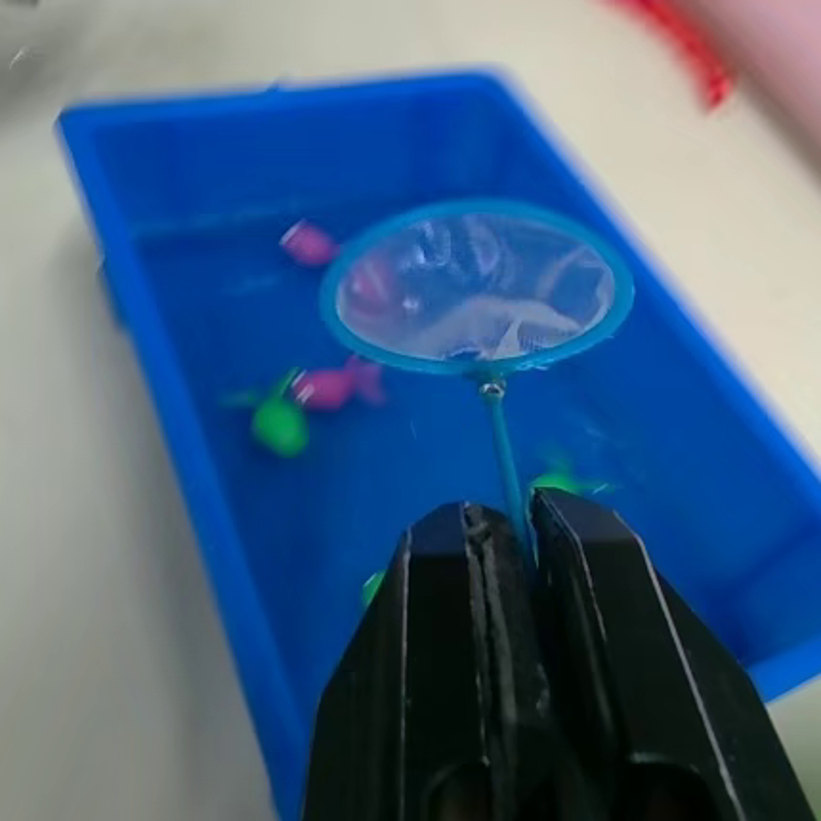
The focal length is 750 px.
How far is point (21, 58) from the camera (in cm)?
41.5
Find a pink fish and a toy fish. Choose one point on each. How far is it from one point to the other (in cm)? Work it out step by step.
Pink fish: pixel (323, 390), depth ≈ 29.3 cm
Toy fish: pixel (277, 424), depth ≈ 28.0 cm
Gap across the image ≈ 2.0 cm
Depth gap = 29.3 − 28.0 = 1.3 cm
Distance = √(gap across the image² + depth gap²) = √(2.0² + 1.3²) = 2.4 cm
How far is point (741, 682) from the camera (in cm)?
6.3
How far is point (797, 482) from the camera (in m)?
0.256
